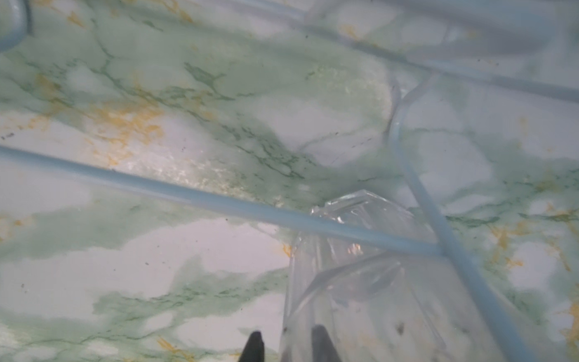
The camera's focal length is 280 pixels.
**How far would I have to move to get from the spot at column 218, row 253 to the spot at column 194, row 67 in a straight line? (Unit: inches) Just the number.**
3.4

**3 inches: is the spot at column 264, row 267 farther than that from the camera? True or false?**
true

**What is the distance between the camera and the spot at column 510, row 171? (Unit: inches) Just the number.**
5.2

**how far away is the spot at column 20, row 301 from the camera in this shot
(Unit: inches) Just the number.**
6.1

